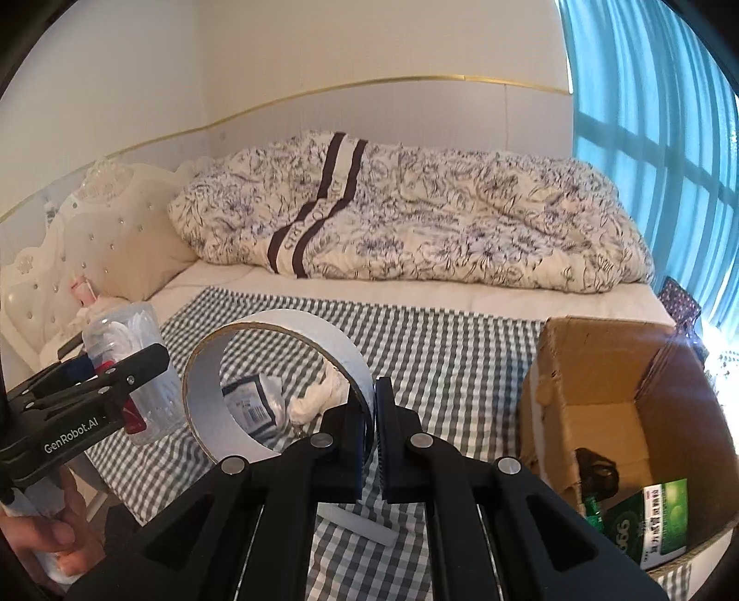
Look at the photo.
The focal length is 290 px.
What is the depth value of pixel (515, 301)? Estimated at 0.543 metres.
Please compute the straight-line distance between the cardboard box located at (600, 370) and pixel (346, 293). My estimate is 0.522 metres.
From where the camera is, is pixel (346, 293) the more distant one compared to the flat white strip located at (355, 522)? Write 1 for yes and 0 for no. 1
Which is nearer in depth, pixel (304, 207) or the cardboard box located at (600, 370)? The closer one is the cardboard box located at (600, 370).
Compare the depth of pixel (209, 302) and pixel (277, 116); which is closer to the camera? Pixel (209, 302), I think.
